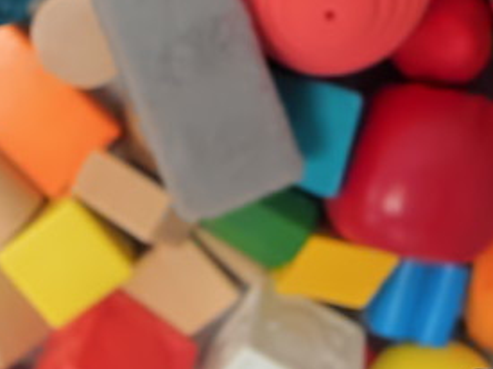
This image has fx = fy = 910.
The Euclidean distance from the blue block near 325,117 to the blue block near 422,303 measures ten centimetres.
